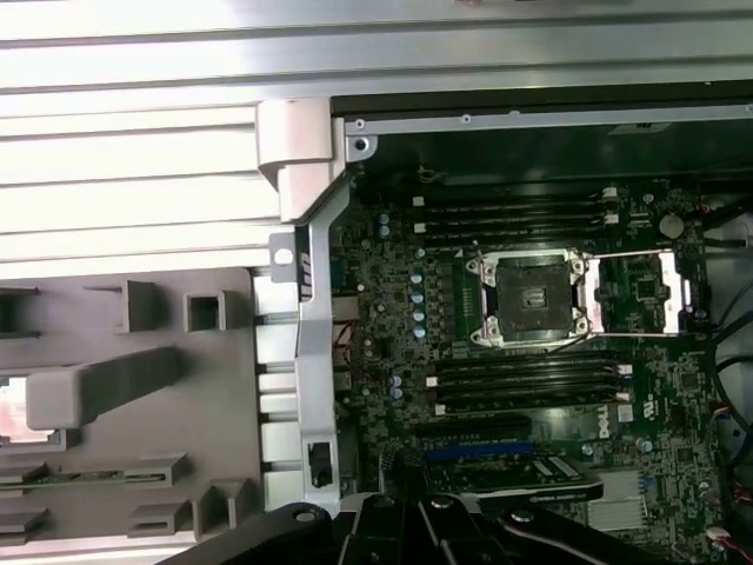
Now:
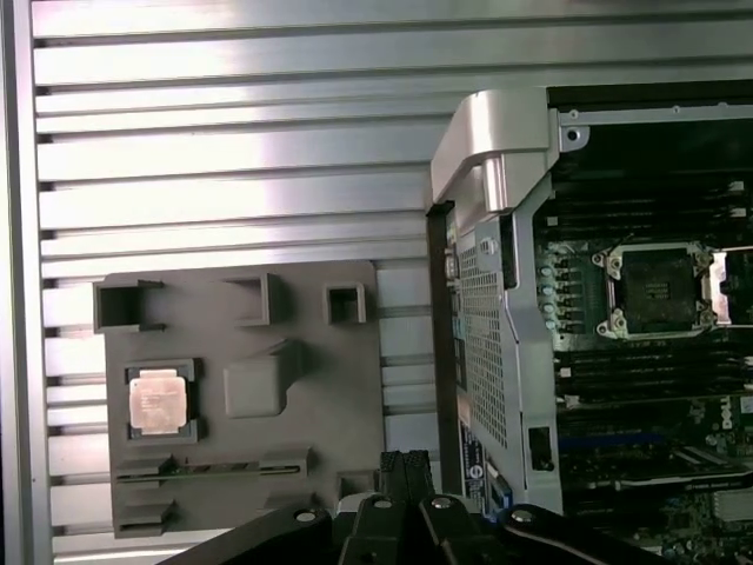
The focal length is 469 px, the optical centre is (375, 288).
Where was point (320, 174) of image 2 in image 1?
[197, 181]
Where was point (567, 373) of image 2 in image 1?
[433, 382]
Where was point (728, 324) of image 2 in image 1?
[602, 332]
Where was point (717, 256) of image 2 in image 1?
[591, 262]
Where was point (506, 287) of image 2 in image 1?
[302, 299]
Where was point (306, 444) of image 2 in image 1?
[180, 451]
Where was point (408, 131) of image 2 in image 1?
hidden
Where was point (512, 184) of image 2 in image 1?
[297, 195]
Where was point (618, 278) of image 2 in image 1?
[493, 285]
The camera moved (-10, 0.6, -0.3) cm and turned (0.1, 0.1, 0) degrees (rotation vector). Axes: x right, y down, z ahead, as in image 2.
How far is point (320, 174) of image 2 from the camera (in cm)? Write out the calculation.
Same point in image 1: (197, 181)
Lens distortion: small
Corrected for the turn = (197, 181) rotated by (-0.1, -0.1, 0) degrees = (196, 182)
Disparity in x = 196 − 320 = -124 px
Pixels from centre = 196 − 375 = -179 px
Depth = (focal length × move right − pixels from centre × move ahead) / disparity = (469 × (-10) − (-179) × (-0.3)) / (-124) = (-4690 − 53.7) / (-124) = -4743.7 / (-124) = 38.3 cm
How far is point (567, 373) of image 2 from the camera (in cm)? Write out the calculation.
Same point in image 1: (433, 382)
Lens distortion: small
Corrected for the turn = (433, 382) rotated by (-0.1, -0.1, 0) degrees = (432, 383)
Disparity in x = 432 − 567 = -135 px
Pixels from centre = 432 − 375 = 57 px
Depth = (focal length × move right − pixels from centre × move ahead) / disparity = (469 × (-10) − 57 × (-0.3)) / (-135) = (-4690 − (-17.1)) / (-135) = -4672.9 / (-135) = 34.6 cm
